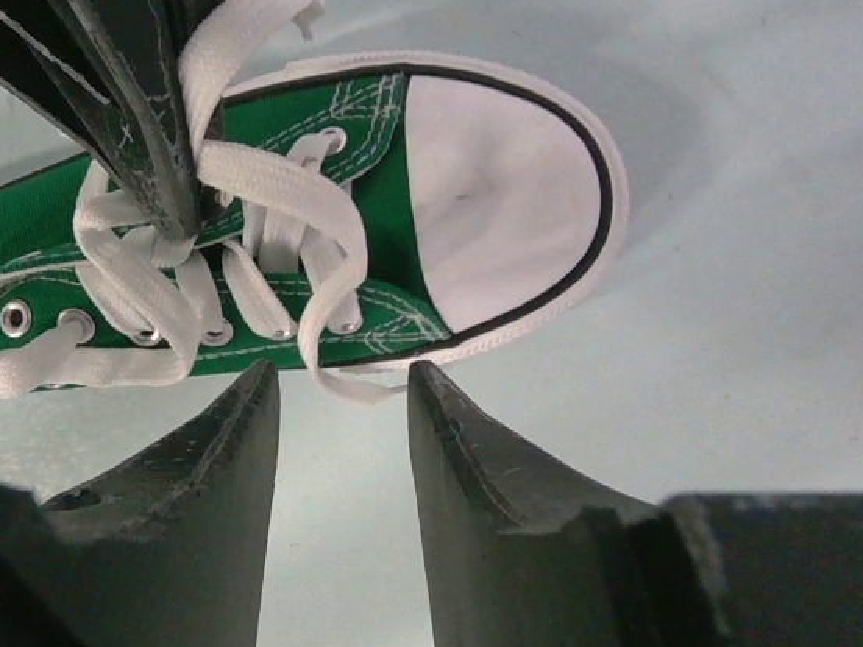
Prompt: How far must I push the gripper forward so the fingertips line up with the shoe at [417, 176]?
Response: 5.3 cm forward.

Prompt: How far must I translate sideways so my jaws align with the shoe at [417, 176]?
Response: Estimate: 2.0 cm to the right.

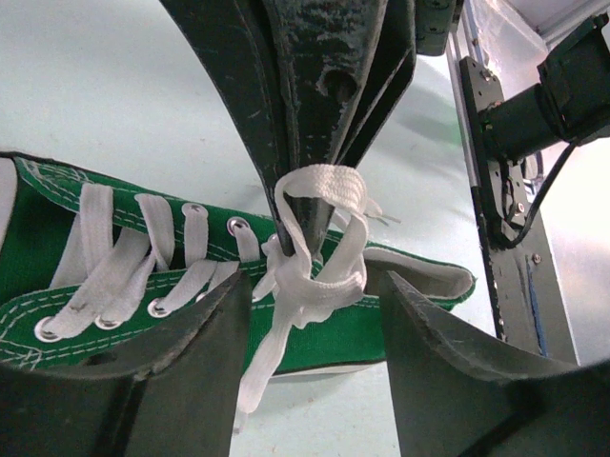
Prompt: How far must I translate sideways so my jaws align with the shoe?
Response: Estimate: 6.5 cm to the left.

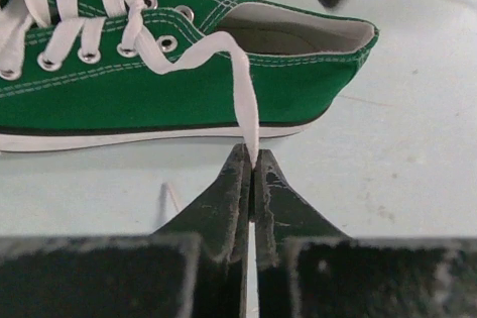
Prompt: How far must I translate sideways so my jaws align with the shoe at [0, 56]?
Response: Estimate: 10.6 cm to the left.

